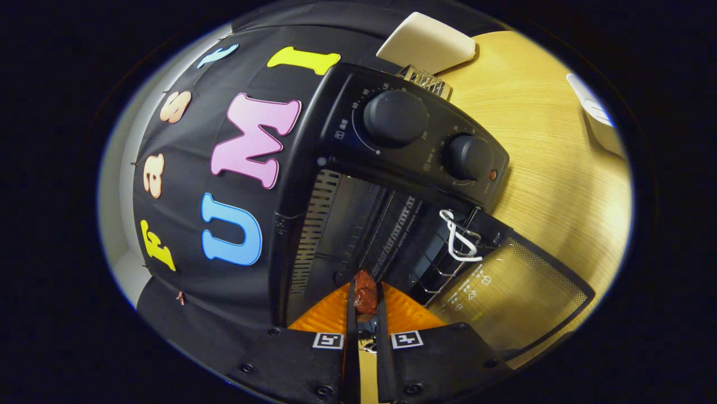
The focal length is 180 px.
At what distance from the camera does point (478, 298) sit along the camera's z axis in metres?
0.135

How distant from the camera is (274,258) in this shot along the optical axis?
0.395 feet

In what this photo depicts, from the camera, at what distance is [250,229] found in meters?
0.623

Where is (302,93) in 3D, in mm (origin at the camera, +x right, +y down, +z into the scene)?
(-219, -477, 509)

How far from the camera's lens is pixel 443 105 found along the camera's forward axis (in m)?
0.090

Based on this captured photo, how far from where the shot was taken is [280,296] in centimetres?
13.9

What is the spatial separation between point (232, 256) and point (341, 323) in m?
0.803

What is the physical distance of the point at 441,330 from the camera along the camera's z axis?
0.061 metres

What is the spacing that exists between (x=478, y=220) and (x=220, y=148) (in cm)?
79.5

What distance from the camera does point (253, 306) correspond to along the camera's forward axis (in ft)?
2.185

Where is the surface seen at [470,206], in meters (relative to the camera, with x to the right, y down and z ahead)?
(0.087, -0.003, 0.133)

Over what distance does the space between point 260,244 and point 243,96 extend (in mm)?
691

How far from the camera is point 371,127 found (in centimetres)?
8.8

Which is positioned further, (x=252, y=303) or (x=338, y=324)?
(x=252, y=303)

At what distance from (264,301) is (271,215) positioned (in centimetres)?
48.9

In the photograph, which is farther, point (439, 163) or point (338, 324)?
point (439, 163)

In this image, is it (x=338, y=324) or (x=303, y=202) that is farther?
(x=303, y=202)
